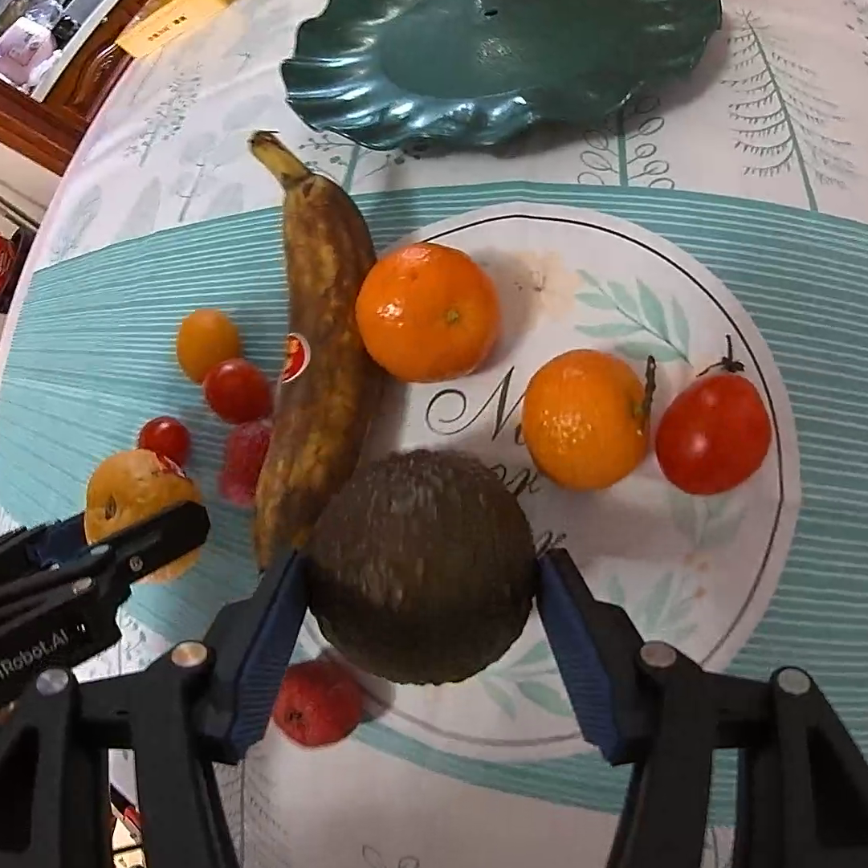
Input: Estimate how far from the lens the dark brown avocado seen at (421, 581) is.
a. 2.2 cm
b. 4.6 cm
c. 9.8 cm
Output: c
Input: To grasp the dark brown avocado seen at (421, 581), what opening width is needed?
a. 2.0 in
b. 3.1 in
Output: a
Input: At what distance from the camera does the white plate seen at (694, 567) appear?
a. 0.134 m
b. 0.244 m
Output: a
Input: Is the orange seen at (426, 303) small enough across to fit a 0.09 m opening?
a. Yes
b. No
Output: a
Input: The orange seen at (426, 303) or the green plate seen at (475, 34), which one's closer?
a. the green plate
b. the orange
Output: b
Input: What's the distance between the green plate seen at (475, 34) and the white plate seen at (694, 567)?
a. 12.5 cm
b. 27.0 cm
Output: b
